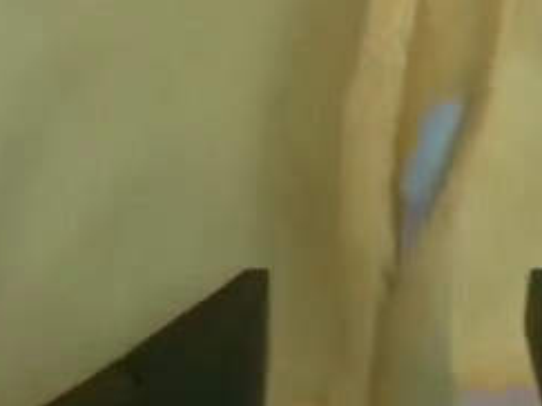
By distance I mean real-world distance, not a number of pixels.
[INFO] distance the point at (x=5, y=175) to the point at (x=177, y=157): 0.029m
[INFO] the point at (x=5, y=175) distance from viewpoint: 0.128m
[INFO] nearer to lens (the point at (x=177, y=157) / the point at (x=168, y=369)): the point at (x=168, y=369)
[INFO] Distance (the point at (x=168, y=369), the point at (x=451, y=166)): 0.091m
[INFO] range to the point at (x=324, y=230): 0.140m
[INFO] spatial distance the point at (x=500, y=378) to the point at (x=126, y=36): 0.103m
[INFO] measured depth of the point at (x=500, y=378): 0.152m
